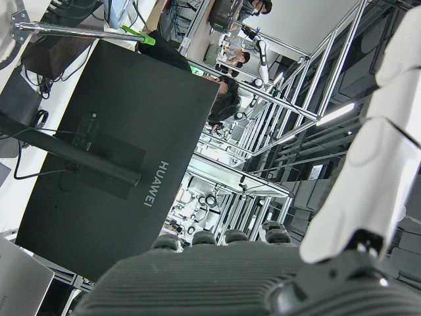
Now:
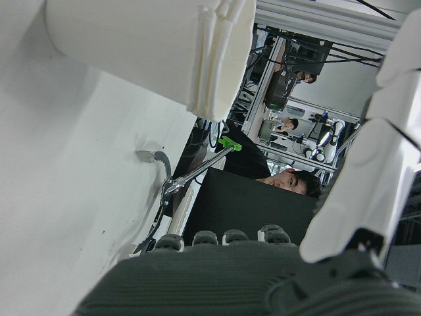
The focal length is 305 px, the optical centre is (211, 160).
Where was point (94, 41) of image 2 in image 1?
out of view
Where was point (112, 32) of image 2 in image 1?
out of view
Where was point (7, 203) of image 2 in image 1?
out of view
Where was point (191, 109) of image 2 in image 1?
out of view
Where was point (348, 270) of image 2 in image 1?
on the gripper
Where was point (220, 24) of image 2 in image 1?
out of view
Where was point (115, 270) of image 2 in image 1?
on the gripper
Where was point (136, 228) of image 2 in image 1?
out of view
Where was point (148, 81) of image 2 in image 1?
out of view
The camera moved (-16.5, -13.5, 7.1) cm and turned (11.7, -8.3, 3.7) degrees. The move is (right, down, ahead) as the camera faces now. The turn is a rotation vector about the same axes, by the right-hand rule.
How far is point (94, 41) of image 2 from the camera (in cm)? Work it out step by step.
Same point in image 1: out of view, so can't triangulate
Depth ≈ 18.0 cm
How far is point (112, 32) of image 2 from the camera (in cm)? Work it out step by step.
Same point in image 1: out of view, so can't triangulate
Depth ≈ 17.1 cm
